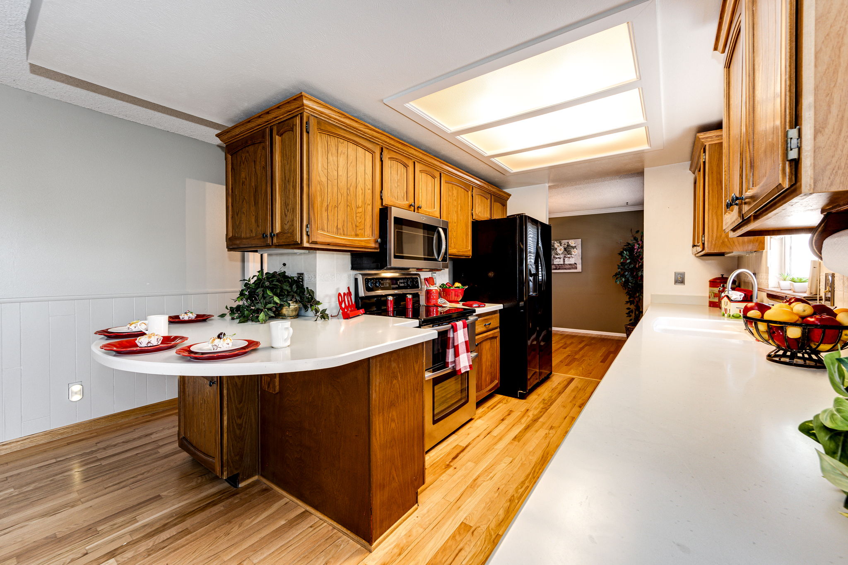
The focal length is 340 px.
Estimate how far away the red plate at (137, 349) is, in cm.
133.6
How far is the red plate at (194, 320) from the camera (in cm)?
207.0
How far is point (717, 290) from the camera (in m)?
2.998
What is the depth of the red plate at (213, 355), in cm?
120.6
